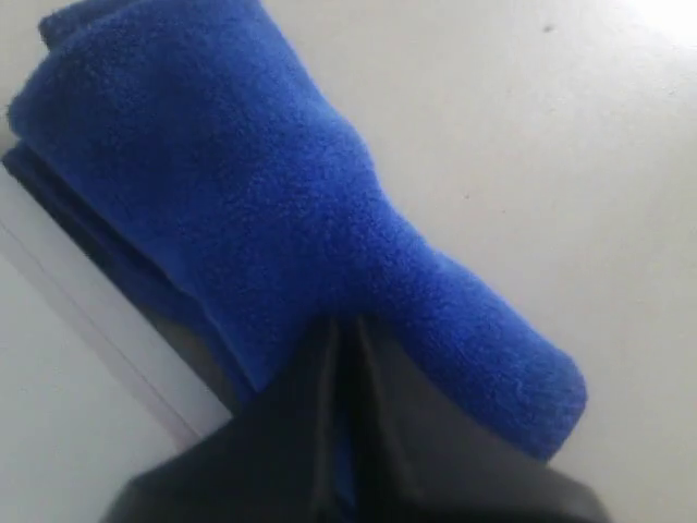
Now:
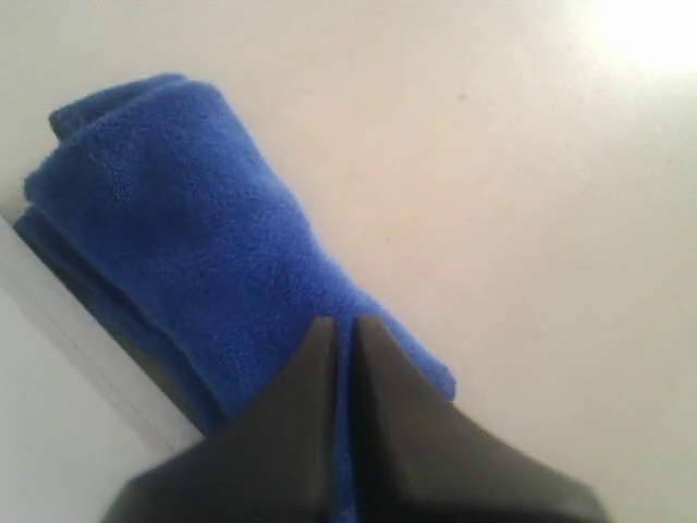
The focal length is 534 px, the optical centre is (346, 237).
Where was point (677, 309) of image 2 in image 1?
out of view
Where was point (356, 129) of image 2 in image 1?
[423, 60]
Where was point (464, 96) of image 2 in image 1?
[549, 28]
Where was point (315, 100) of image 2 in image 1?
[373, 24]
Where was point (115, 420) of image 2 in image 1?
[130, 401]
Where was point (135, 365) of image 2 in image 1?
[155, 335]
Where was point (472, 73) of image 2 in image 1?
[558, 2]
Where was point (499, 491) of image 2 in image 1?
on the gripper
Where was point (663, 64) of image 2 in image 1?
out of view
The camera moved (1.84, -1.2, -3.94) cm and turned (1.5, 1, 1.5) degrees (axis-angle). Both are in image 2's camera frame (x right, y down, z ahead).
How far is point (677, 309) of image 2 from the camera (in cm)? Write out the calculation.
Same point in image 1: out of view, so can't triangulate
Depth by eye ≈ 25.2 cm
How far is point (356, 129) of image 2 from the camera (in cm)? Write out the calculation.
Same point in image 1: (423, 60)
Lens distortion: small
With the camera's turn undone = (423, 60) rotated by (-1.5, -1, -1.5) degrees = (408, 74)
Parallax in y = 74 − 129 = -55 px
Pixels from centre = 74 − 237 = -163 px
Depth = (focal length × move down − pixels from centre × move ahead) / parallax = (534 × (-1.2) − (-163) × (-3.94)) / (-55) = (-640.8 − 642.22) / (-55) = -1283.02 / (-55) = 23.3 cm
